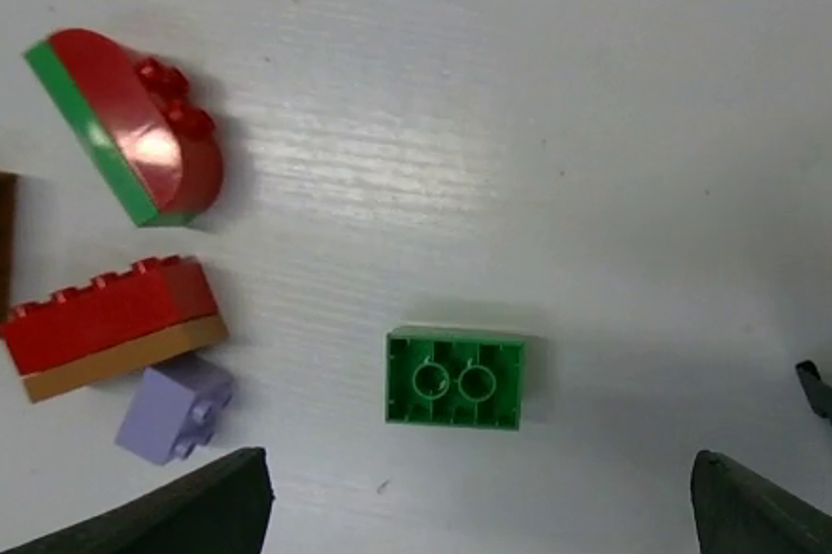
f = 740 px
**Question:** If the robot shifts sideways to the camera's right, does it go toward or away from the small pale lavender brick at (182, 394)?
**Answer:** away from

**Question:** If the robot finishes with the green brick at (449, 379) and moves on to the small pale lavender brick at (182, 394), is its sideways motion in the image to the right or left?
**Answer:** left

